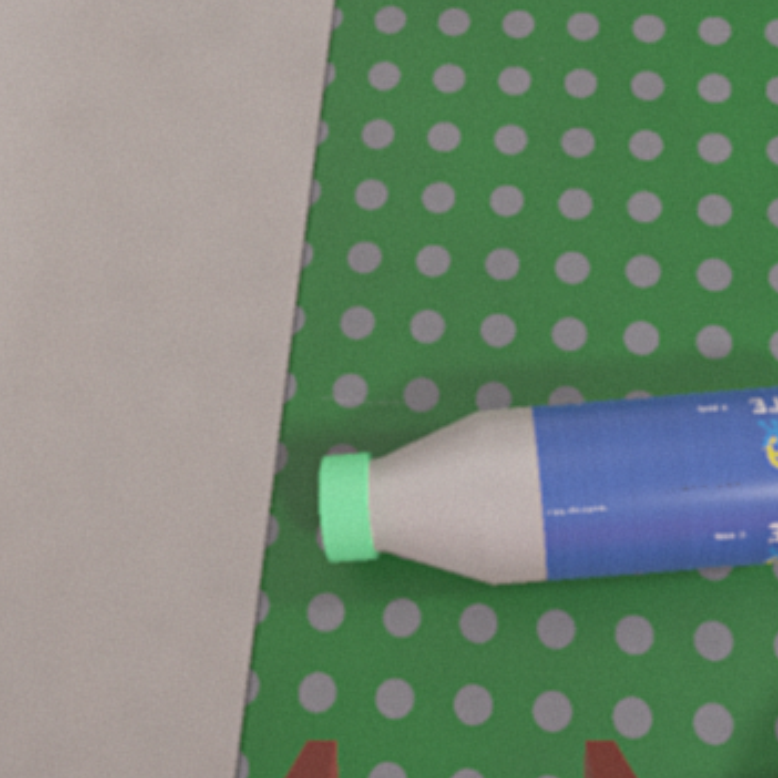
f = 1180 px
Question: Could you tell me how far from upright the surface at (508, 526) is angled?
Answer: 59 degrees

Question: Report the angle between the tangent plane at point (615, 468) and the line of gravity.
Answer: 90 degrees

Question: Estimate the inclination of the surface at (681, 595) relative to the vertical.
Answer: 90 degrees

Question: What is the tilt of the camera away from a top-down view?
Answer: 17 degrees

